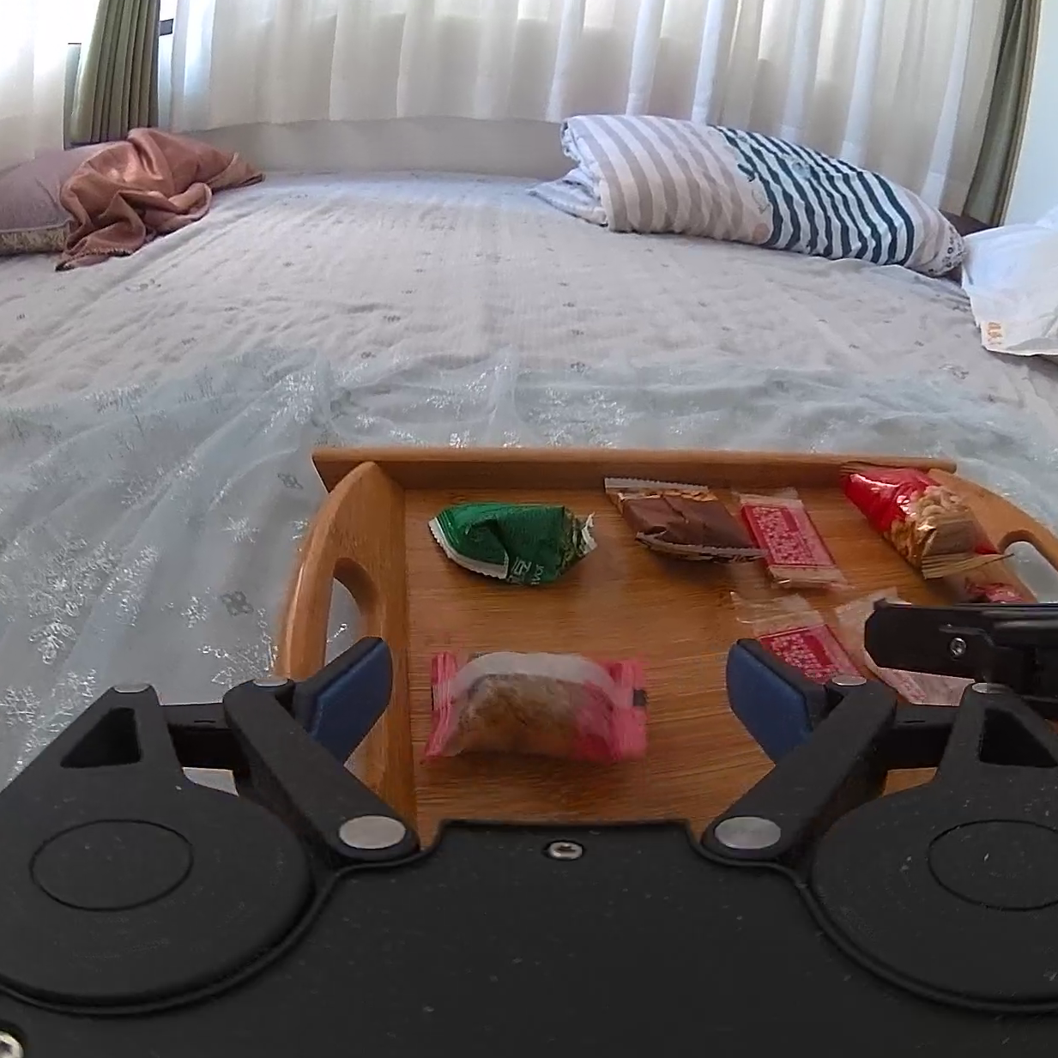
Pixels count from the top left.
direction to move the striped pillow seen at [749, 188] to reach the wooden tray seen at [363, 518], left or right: left
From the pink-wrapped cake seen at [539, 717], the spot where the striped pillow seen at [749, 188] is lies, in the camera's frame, 33.3cm right, 60.5cm up and 85.0cm forward.
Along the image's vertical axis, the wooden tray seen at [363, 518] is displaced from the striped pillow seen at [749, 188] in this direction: down.
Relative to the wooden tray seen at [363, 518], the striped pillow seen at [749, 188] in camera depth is farther.
